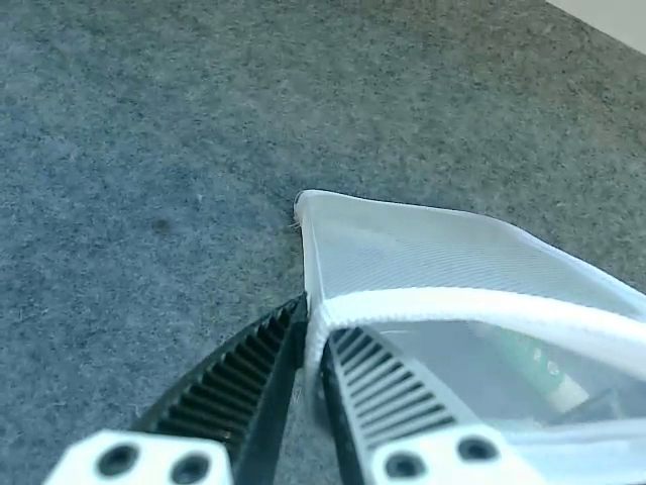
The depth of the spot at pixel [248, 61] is 34.8 cm.
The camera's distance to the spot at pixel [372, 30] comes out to 37.4 cm.
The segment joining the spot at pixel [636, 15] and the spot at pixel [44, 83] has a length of 47.5 cm.
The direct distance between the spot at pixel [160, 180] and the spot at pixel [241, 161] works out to 5.5 cm.
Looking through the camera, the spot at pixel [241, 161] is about 31.5 cm away.
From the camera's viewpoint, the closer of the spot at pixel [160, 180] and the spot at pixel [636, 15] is the spot at pixel [160, 180].
